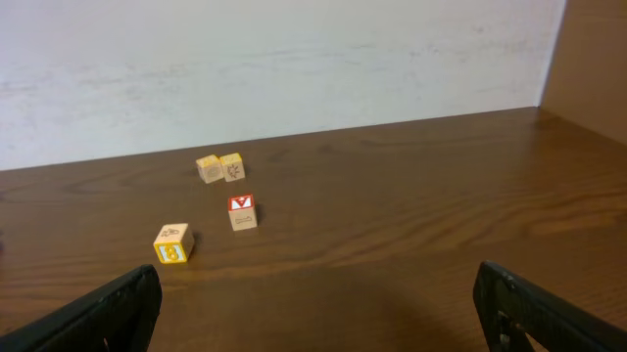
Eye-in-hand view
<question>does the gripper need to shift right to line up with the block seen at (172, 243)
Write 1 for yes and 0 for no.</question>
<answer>0</answer>
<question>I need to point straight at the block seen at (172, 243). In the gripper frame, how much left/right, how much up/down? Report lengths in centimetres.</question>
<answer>left by 14.6 centimetres, then down by 13.3 centimetres</answer>
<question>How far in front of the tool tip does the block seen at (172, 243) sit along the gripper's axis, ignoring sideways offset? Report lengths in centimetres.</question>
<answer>~20.0 centimetres</answer>
